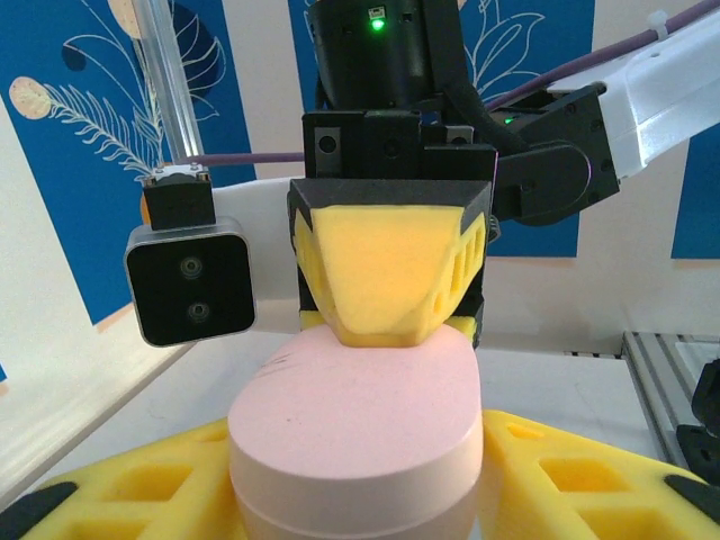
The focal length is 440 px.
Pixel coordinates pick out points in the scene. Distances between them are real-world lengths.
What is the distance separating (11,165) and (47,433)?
345 millimetres

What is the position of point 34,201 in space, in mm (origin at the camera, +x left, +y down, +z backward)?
(417, -84, -558)

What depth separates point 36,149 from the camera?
55.9 cm

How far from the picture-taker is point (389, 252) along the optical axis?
0.306 feet

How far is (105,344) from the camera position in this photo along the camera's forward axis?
658 millimetres

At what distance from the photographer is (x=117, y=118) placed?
0.675 meters

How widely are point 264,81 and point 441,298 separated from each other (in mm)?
720

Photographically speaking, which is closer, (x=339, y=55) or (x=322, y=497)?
(x=322, y=497)

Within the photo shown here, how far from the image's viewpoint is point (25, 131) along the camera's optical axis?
1.793 ft

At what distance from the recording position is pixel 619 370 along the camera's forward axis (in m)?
0.608

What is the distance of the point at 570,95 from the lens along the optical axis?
0.226 metres

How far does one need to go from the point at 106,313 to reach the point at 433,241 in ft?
2.280

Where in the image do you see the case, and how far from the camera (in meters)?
(354, 411), 0.066 meters

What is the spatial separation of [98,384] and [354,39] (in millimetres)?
655

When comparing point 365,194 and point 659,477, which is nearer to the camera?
point 659,477

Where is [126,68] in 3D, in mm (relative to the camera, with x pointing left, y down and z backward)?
(368, -313, -687)

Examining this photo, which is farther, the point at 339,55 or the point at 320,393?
the point at 339,55

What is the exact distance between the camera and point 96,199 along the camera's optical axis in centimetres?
64.1
